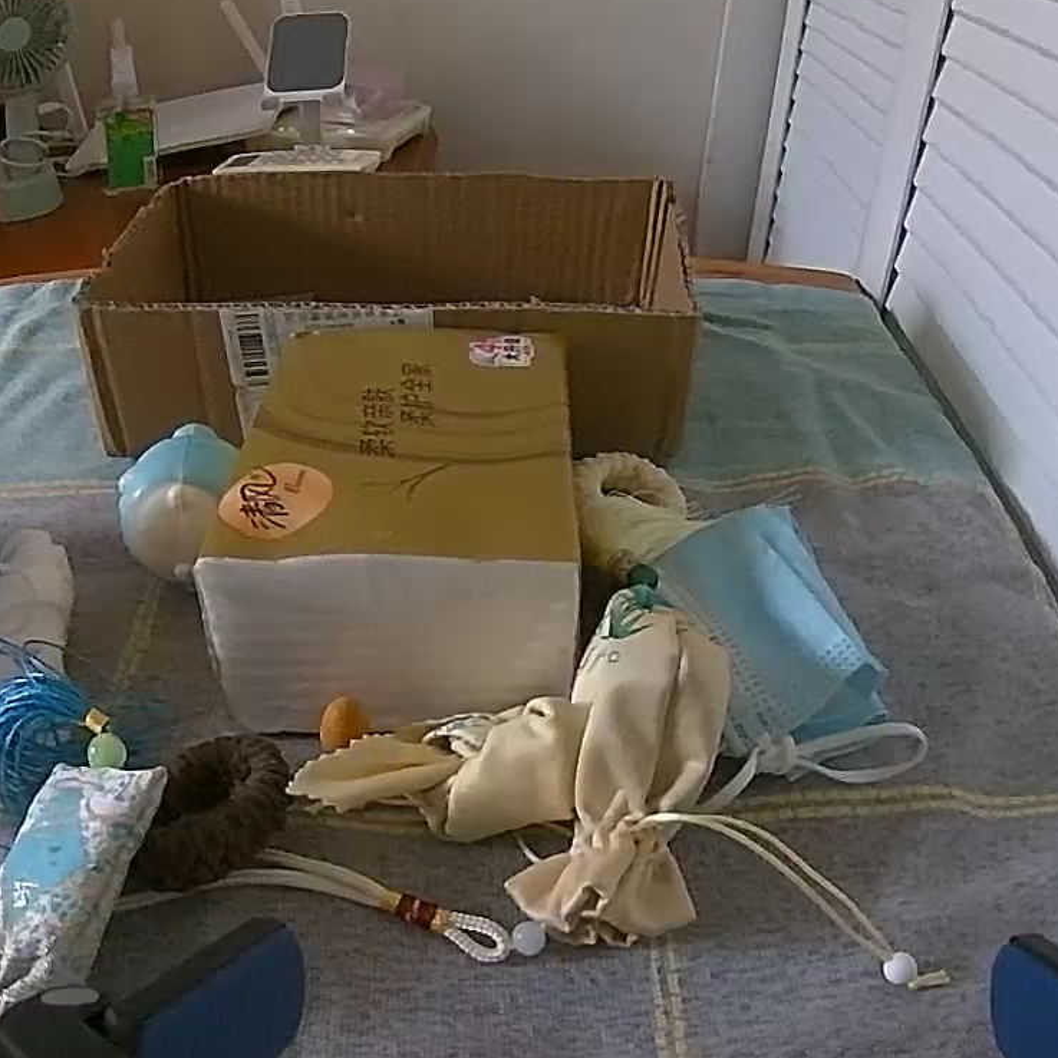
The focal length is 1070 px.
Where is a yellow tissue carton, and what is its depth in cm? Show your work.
Position in the image: (388, 550)
Edges: (208, 537), (575, 512)
Span in the image = sqrt((575 - 208)^2 + (537 - 512)^2) = 368 px
Real span: about 9.3 cm
Depth = focal length * real span / span in the image = 1070 * 9.3 / 368 = 27.0 cm
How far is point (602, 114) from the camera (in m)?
0.96
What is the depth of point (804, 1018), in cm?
23.3
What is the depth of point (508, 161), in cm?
98.3
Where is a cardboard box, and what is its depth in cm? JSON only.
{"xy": [237, 264], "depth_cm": 44.0}
